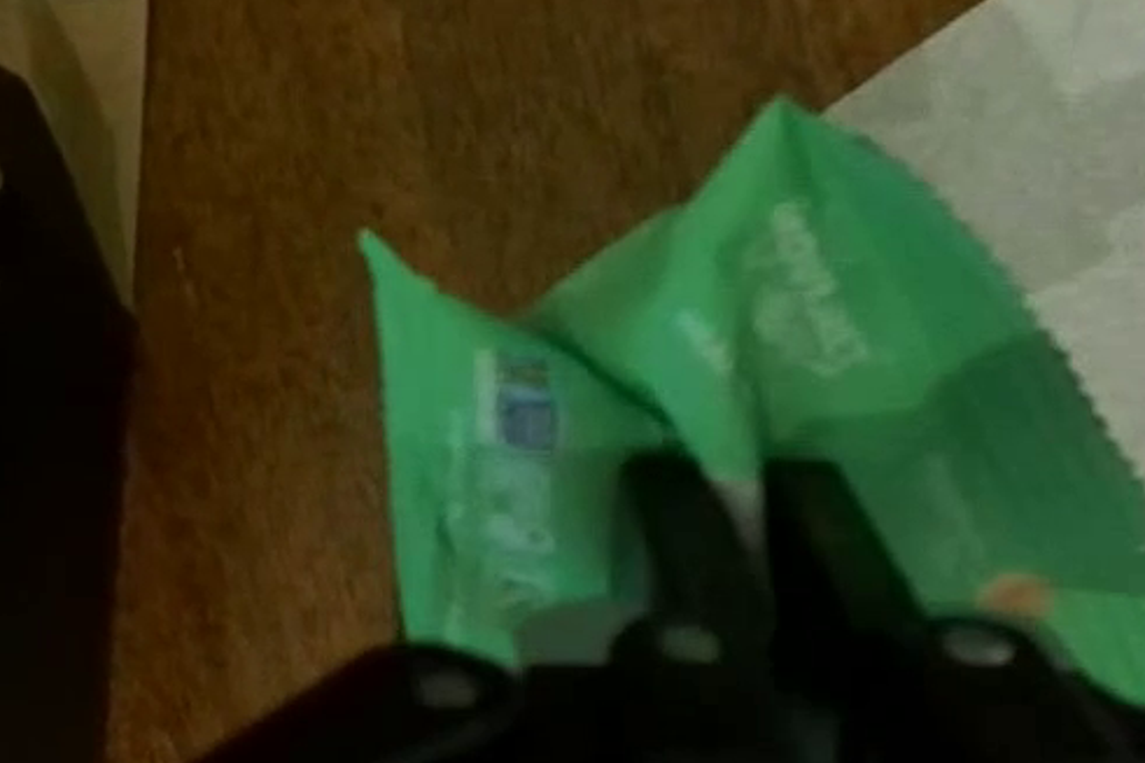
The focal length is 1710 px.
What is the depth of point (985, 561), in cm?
17.0
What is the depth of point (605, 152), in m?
0.314
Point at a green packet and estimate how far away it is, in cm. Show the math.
Position in the image: (801, 325)
Edge pixels: (382, 367), (1092, 411)
Size in pixels = √((1092 - 382)² + (411 - 367)²) = 711 px
Physical size ≈ 7.0 cm
Depth = focal length × physical size / size in pixels = 1710 × 7.0 / 711 = 16.8 cm
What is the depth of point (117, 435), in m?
0.327
